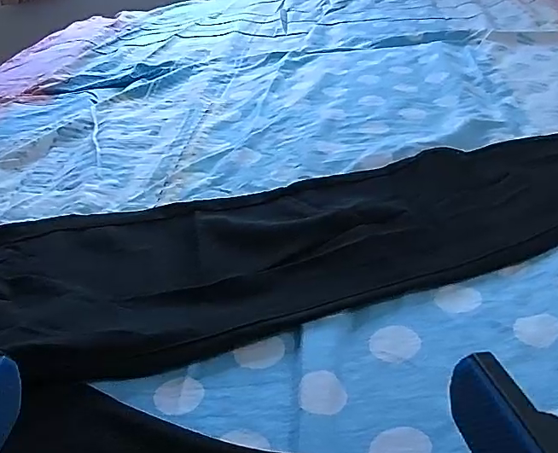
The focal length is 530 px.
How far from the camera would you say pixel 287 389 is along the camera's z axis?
0.961ft

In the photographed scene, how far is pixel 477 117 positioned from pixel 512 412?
499 mm

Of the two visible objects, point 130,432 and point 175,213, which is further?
point 175,213

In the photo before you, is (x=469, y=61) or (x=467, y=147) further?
(x=469, y=61)

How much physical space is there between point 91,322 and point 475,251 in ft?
0.91

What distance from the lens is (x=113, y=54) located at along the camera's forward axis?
98.3cm

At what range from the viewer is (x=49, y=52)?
3.802 ft

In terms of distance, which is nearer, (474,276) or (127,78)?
(474,276)

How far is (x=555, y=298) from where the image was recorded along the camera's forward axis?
1.007ft

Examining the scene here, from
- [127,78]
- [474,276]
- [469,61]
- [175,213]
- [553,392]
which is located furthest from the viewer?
[127,78]

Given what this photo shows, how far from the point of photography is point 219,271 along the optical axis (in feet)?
1.27

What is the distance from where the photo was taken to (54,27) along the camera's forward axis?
87.73 inches

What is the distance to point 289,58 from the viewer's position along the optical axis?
78.3 cm

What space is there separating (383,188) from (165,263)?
7.58 inches

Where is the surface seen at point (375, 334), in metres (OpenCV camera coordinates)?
(0.060, 0.067, 0.316)

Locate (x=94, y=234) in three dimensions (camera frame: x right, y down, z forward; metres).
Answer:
(-0.167, 0.008, 0.455)

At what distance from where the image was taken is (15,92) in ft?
2.92

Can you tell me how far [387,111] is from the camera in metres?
0.57

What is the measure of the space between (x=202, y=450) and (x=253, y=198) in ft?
0.85

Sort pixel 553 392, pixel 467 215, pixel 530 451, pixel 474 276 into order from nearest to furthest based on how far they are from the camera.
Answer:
pixel 530 451 → pixel 553 392 → pixel 474 276 → pixel 467 215

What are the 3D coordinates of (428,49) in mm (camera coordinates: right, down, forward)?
(230, -264, 737)

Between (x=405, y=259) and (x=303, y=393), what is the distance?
12.8 cm

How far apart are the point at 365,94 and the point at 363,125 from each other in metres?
0.09
